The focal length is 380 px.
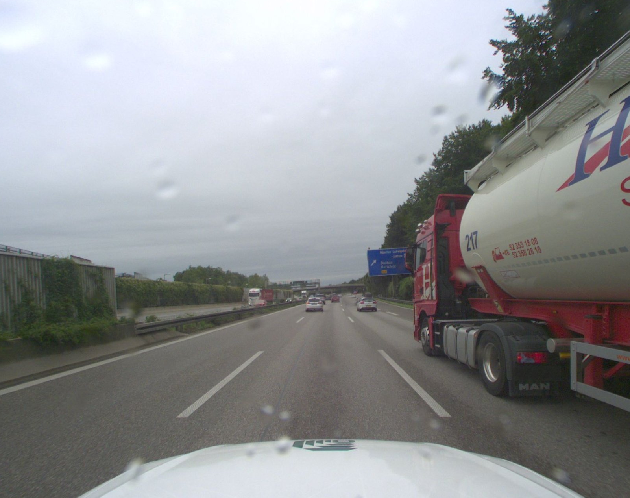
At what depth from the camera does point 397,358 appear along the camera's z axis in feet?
30.1

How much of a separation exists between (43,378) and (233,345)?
5.52 meters

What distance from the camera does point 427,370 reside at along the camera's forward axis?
24.8 ft

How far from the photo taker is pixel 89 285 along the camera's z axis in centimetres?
1169

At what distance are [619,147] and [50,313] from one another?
11325 mm

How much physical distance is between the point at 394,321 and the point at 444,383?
16944 mm

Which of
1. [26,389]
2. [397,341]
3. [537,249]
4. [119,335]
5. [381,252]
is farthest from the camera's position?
[381,252]

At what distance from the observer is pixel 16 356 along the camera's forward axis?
7448 millimetres

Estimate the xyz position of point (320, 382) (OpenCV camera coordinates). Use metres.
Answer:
(0.10, 2.39, 6.64)

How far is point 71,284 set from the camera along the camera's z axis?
35.2 ft

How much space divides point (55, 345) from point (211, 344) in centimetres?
467

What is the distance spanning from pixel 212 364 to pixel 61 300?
4.86m

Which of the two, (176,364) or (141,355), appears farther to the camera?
(141,355)

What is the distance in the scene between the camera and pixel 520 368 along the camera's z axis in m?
5.05

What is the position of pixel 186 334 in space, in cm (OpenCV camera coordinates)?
(-547, 363, 1602)

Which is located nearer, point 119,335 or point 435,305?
point 435,305

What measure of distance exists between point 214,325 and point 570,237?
726 inches

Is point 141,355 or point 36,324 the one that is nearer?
point 36,324

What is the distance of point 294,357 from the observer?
31.3ft

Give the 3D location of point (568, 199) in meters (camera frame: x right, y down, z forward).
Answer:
(2.60, -0.49, 3.96)

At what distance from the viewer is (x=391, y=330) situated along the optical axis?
1642 cm

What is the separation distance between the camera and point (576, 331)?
457cm

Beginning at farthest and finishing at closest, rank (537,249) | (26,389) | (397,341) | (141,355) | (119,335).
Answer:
(397,341), (119,335), (141,355), (26,389), (537,249)
